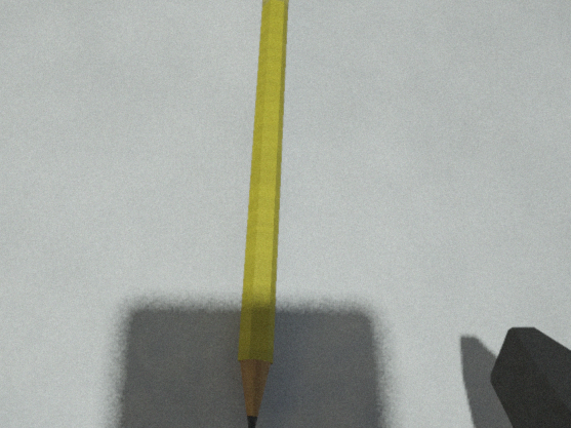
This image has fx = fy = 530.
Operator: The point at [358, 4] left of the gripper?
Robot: nope
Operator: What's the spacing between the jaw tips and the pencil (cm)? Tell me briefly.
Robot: Straight-line range from the fingertips to the pencil: 3.7 cm.
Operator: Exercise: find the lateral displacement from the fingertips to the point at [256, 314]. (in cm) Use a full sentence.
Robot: Compared with the fingertips, the point at [256, 314] sits off to the side by 0.5 cm to the right.
